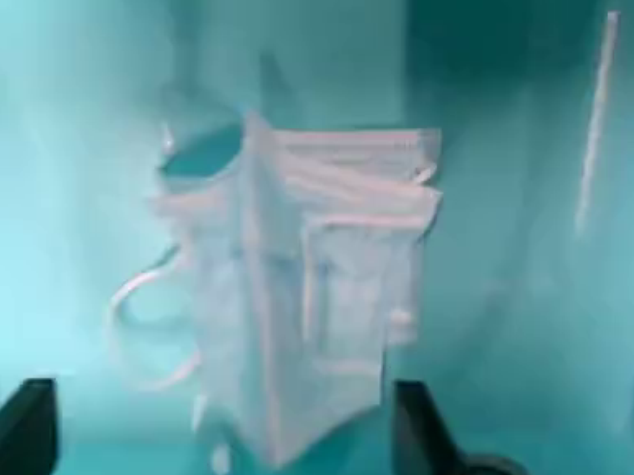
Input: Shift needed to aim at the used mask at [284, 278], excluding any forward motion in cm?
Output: right: 1.5, then up: 0.8
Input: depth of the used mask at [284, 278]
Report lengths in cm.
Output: 23.3
